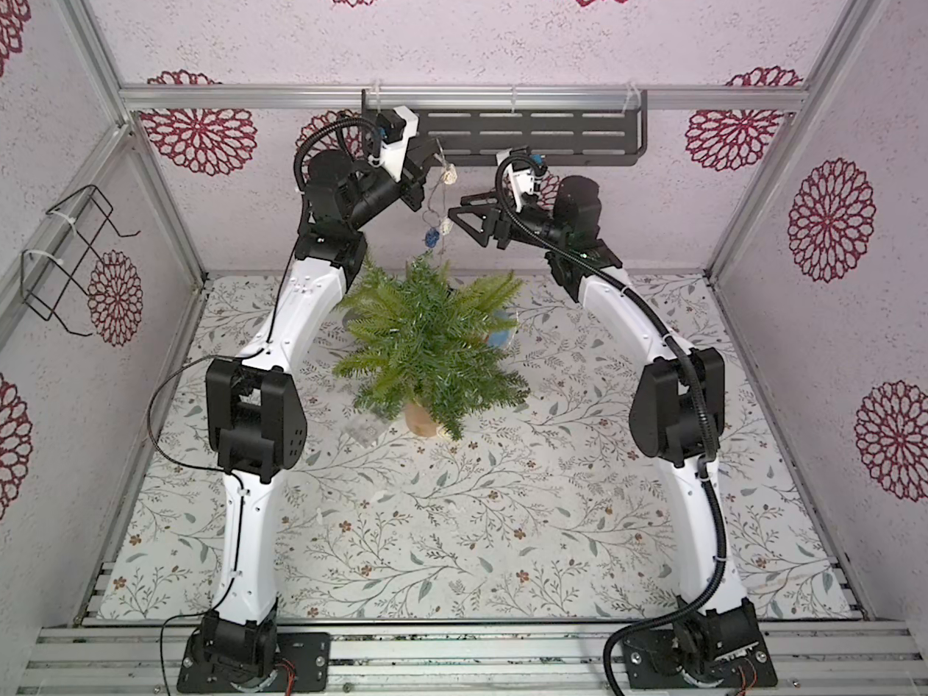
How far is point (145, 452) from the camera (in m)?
1.002
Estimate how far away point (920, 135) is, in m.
0.766
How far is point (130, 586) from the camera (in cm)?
82.2
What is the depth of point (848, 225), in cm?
89.8
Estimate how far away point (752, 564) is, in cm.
84.5
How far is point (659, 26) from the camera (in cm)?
87.5
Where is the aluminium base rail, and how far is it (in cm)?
(70, 660), 76.8 cm
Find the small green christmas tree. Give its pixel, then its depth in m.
(425, 350), 0.751 m
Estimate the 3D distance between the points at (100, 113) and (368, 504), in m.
0.799
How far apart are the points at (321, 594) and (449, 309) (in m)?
0.468
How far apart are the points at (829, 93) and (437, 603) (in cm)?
104.9
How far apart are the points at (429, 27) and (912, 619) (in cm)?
112.9
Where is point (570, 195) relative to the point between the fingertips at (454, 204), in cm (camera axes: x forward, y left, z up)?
-12.0, -15.7, -1.4
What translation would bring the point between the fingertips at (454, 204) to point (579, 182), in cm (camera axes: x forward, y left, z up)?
-10.5, -17.4, 0.8
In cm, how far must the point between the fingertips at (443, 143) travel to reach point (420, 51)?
21.3
